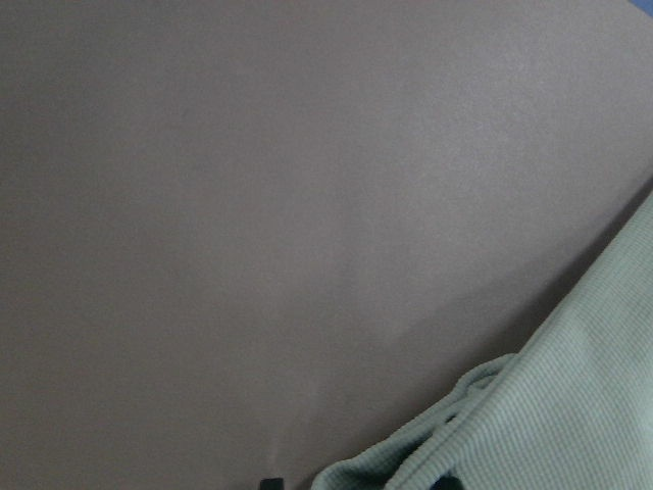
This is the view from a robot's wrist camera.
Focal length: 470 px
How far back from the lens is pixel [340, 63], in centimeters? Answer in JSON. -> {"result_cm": 18}
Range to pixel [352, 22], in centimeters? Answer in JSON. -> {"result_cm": 18}
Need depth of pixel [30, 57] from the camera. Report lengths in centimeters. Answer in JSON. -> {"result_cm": 15}
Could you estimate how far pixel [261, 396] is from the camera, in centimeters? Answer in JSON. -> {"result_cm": 16}
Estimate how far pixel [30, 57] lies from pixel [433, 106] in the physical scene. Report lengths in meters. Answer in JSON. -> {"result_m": 0.14}
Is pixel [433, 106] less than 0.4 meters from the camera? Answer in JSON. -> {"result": true}
